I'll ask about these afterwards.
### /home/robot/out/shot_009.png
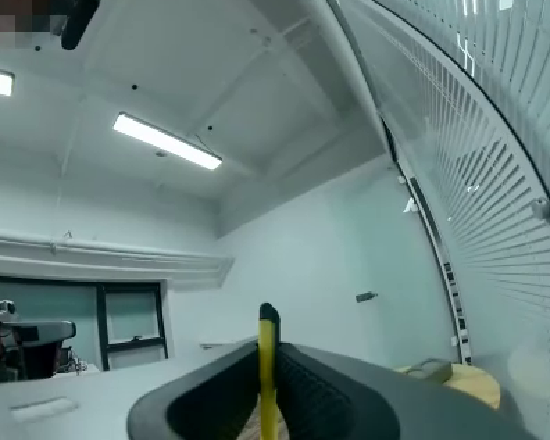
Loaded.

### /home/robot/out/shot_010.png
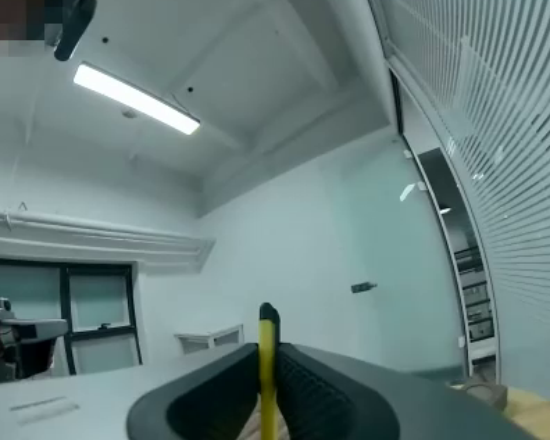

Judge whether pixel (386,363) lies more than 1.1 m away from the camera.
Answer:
yep
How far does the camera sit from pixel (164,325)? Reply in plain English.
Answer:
The camera is separated from pixel (164,325) by 2.46 m.
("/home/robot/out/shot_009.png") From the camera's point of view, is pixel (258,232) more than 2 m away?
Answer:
yep
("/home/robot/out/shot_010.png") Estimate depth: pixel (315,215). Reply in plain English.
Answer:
As far as I can tell, pixel (315,215) is 2.20 m from the camera.
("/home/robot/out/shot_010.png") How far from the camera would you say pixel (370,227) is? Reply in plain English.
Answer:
Pixel (370,227) appears at a camera distance of 1.85 m.
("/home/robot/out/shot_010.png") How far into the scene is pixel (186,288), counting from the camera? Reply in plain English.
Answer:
The camera sees pixel (186,288) at a depth of 2.94 m.
